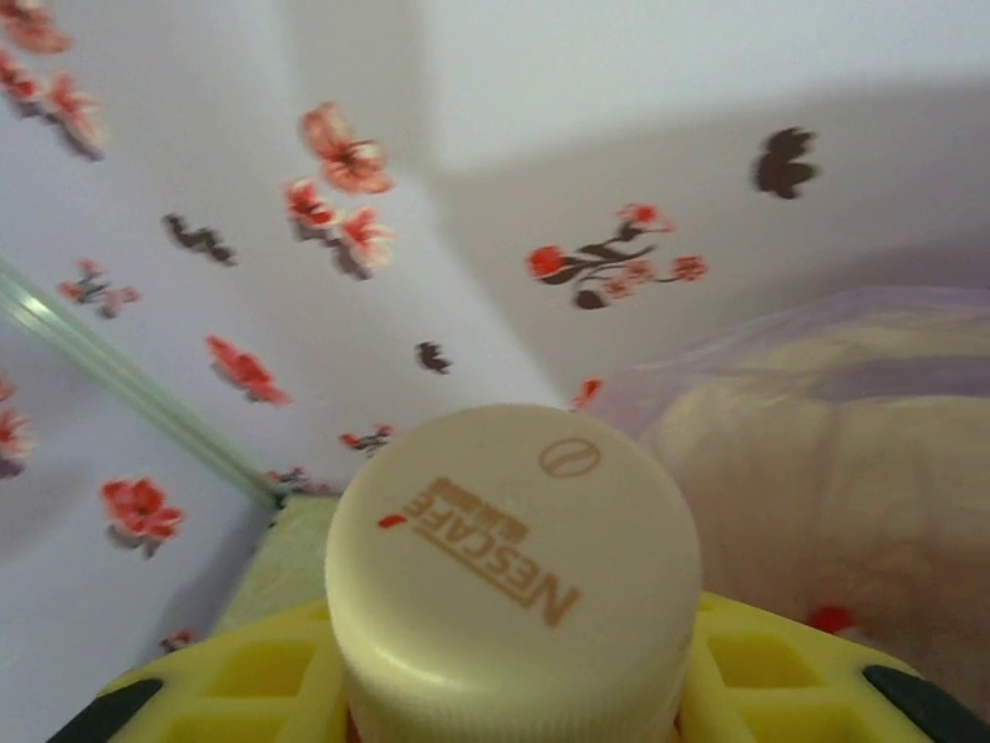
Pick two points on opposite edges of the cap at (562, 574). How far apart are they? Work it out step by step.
Real span: about 3.9 cm
Endpoints: (327, 574), (699, 574)
Apparent span = 699 - 327 = 372 px
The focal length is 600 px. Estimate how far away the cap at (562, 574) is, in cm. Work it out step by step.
Depth = focal length * real span / apparent span = 600 * 3.9 / 372 = 6.3 cm
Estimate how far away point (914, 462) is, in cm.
30.8
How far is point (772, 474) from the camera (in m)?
0.329
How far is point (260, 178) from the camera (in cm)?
45.5
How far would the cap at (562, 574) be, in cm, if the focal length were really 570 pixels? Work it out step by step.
Depth = focal length * real span / apparent span = 570 * 3.9 / 372 = 6.0 cm
